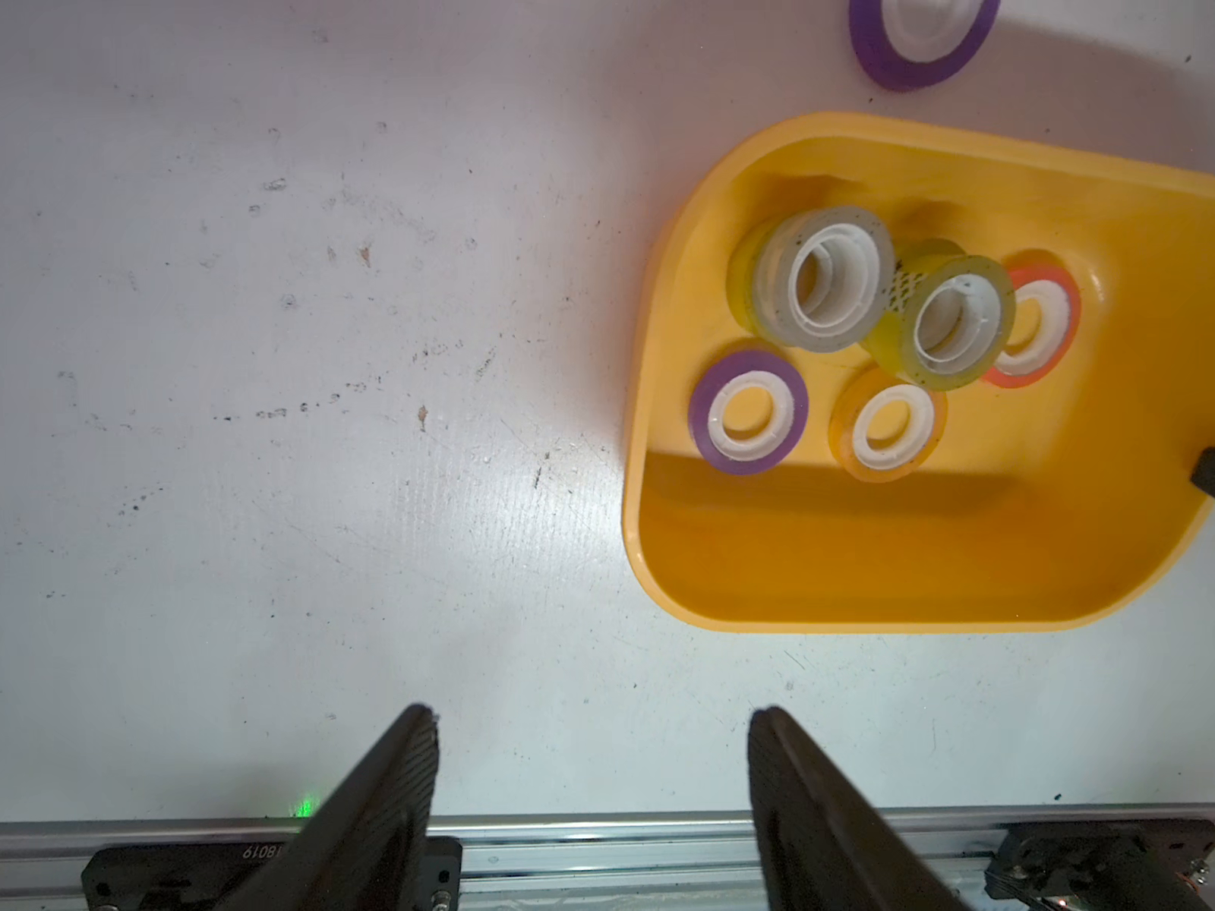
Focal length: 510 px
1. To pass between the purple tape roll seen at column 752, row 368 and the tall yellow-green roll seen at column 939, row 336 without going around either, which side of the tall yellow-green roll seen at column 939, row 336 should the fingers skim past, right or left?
Left
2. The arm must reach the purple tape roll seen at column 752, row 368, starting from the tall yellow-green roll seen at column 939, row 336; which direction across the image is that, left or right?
Left
